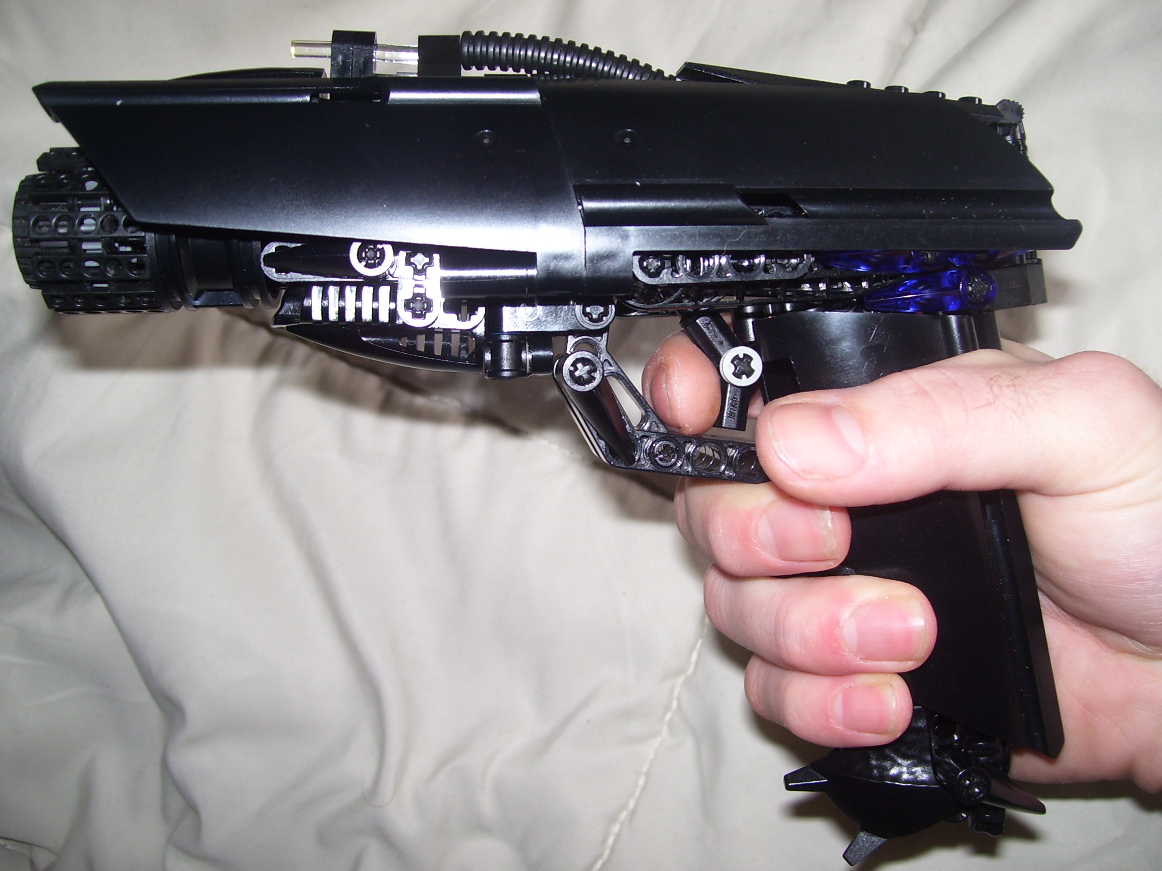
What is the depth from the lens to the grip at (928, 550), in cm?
22.8
